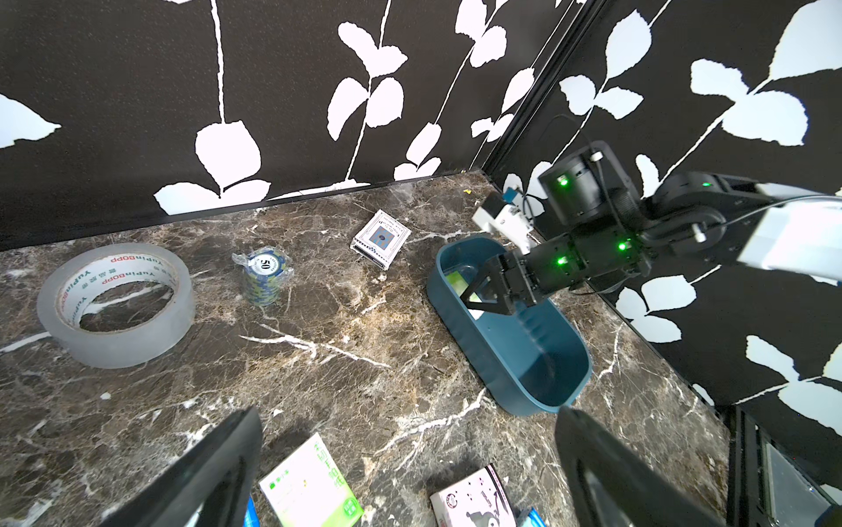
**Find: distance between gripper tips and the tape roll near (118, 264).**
34.3 centimeters

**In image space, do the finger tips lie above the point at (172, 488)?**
yes

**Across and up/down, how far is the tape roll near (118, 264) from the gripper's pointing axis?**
left by 28.4 centimeters, down by 4.7 centimeters

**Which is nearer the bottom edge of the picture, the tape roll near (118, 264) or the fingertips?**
the fingertips

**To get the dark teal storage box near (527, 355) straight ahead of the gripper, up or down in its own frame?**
down

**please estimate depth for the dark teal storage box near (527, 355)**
46.3 centimeters

